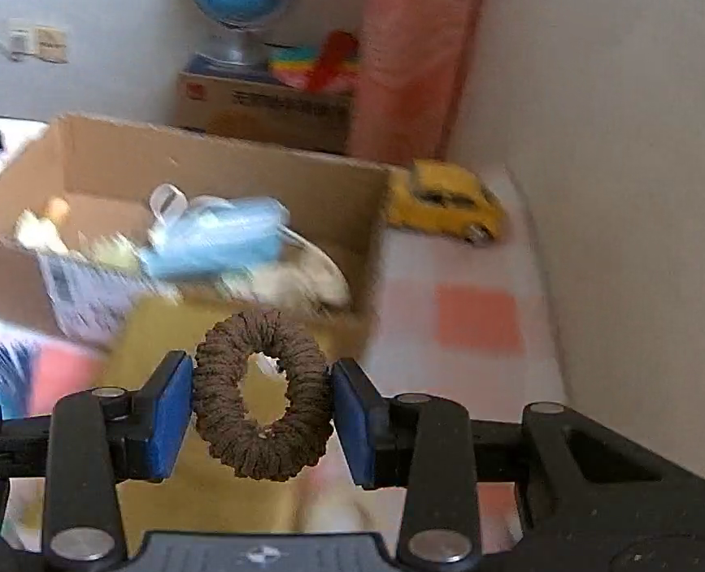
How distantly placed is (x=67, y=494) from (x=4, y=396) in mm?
243

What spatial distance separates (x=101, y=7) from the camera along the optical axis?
115.0 cm

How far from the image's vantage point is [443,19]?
0.774 m

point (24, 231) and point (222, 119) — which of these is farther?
point (222, 119)

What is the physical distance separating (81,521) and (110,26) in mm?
1368

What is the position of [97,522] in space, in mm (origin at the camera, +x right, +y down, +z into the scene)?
(-28, 27, 61)

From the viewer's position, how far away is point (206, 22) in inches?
46.26

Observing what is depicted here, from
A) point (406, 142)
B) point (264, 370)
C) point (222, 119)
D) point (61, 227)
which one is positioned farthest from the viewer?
point (222, 119)

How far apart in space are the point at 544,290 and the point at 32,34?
1312mm

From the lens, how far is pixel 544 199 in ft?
1.480

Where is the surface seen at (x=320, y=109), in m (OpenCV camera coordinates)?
(-0.052, -0.310, 1.033)

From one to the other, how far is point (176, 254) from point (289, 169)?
91 mm

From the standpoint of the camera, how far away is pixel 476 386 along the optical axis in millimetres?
341

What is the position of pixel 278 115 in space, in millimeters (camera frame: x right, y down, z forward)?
(-130, -305, 1052)

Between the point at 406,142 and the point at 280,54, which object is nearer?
the point at 406,142

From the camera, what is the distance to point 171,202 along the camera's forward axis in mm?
361

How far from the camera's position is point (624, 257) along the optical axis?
0.310 metres

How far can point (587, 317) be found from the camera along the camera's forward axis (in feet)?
1.131

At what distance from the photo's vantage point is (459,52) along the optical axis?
81.1 centimetres

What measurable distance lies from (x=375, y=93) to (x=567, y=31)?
0.445 metres

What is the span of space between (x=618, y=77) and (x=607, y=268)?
119 millimetres

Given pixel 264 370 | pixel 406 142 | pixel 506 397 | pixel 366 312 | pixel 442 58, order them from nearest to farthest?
pixel 264 370, pixel 366 312, pixel 506 397, pixel 442 58, pixel 406 142
